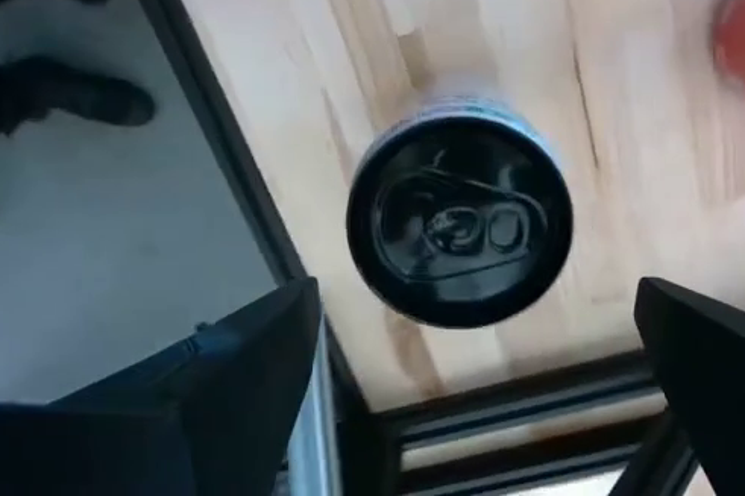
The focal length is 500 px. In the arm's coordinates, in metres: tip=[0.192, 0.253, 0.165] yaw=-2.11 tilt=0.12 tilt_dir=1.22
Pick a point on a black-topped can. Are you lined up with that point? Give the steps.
Black-topped can: at (458, 219)
Where the gripper would land: (493, 276)
Error right in the image ~ -0.009 m
Error up in the image ~ 0.015 m
Image right, in the arm's axes = (cos(yaw), sin(yaw)) = (cos(-2.11), sin(-2.11)) = (-0.513, -0.858)
Image up, in the arm's axes = (-sin(yaw), cos(yaw)) = (0.858, -0.513)
Move = error right * image right + error up * image up = -0.009 * (-0.513, -0.858) + 0.015 * (0.858, -0.513) = (0.017, 0.000) m
Goal = tip + move = (0.192, 0.253) + (0.017, 0.000) = (0.209, 0.253) m
Length of the move = sqrt(0.017**2 + 0.000**2) = 0.017 m
Lined up (within 0.02 m)? 0.017 < 0.02, so yes
